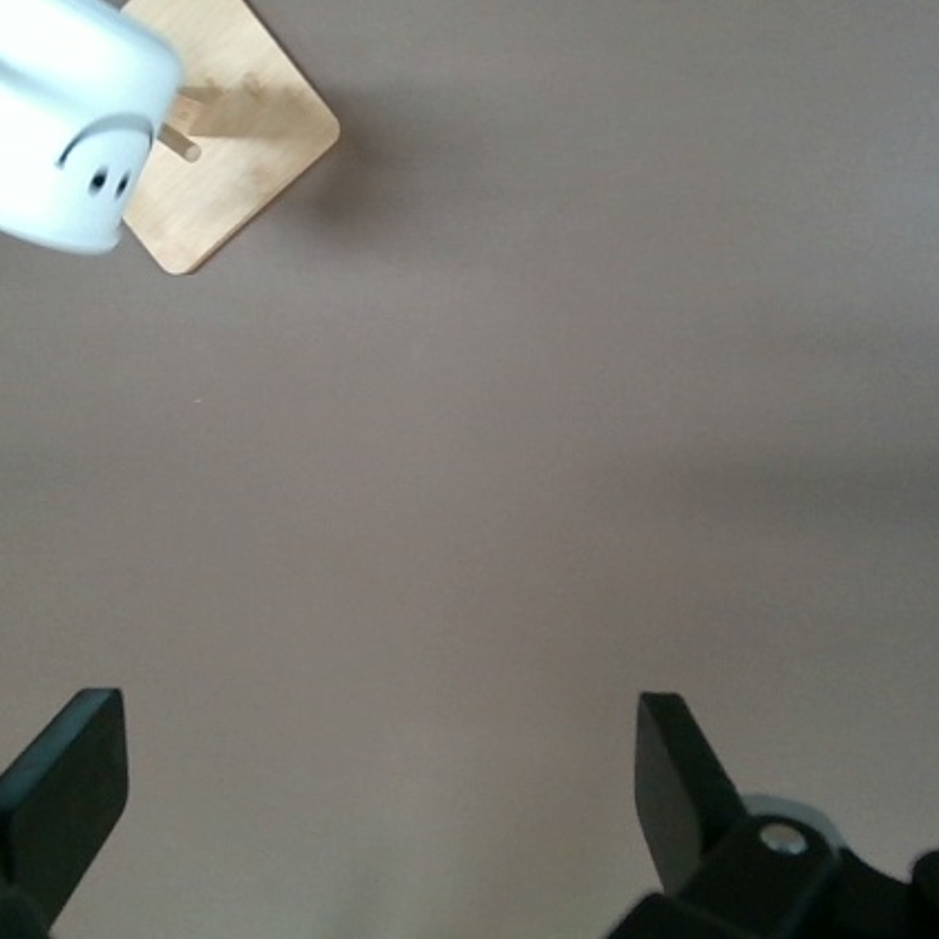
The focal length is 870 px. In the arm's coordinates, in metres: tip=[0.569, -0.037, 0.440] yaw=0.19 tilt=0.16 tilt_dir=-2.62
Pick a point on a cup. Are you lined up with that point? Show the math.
Cup: at (27, 101)
Where the gripper would land: (521, 411)
Gap right in the picture ~ -0.159 m
Gap up in the picture ~ 0.155 m
Picture right, in the arm's axes = (cos(yaw), sin(yaw)) = (cos(0.19), sin(0.19)) = (0.982, 0.189)
Picture up, in the arm's axes = (-sin(yaw), cos(yaw)) = (-0.189, 0.982)
Move = gap right * picture right + gap up * picture up = -0.159 * (0.982, 0.189) + 0.155 * (-0.189, 0.982) = (-0.185, 0.122) m
Goal = tip + move = (0.569, -0.037) + (-0.185, 0.122) = (0.384, 0.085) m
Distance to move = sqrt((-0.185)**2 + 0.122**2) = 0.222 m
Lined up (within 0.02 m)? 0.222 >= 0.02, so no
